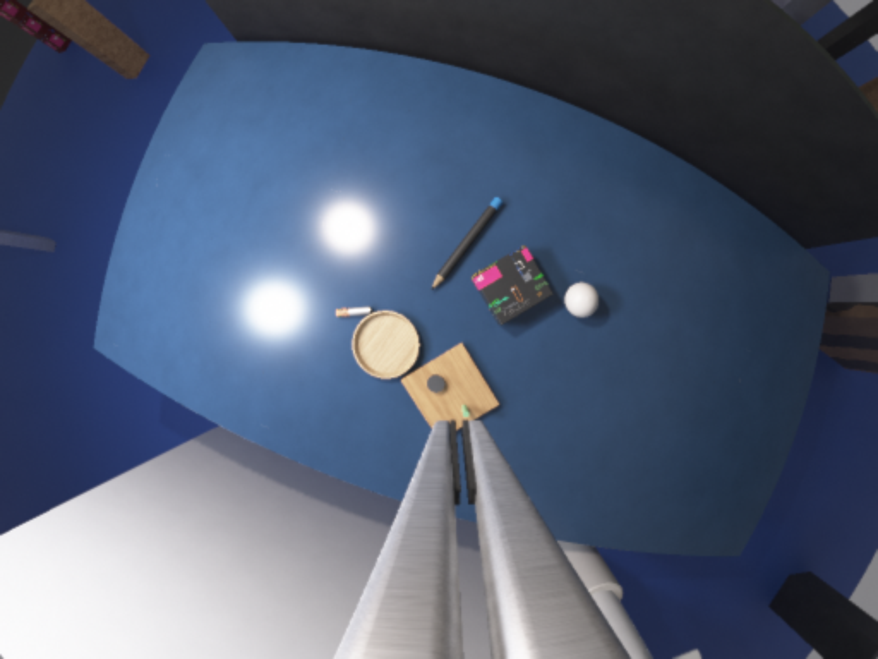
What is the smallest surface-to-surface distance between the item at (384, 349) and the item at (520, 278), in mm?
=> Roughly 90 millimetres.
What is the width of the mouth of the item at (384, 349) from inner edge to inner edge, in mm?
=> Roughly 78 millimetres.
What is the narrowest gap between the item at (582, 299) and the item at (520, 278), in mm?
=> Roughly 20 millimetres.
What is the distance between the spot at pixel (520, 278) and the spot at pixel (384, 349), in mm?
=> Roughly 185 millimetres.
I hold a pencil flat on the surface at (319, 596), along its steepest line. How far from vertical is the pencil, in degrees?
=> Roughly 0°.
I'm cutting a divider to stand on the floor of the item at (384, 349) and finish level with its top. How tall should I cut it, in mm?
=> Roughly 10 millimetres.
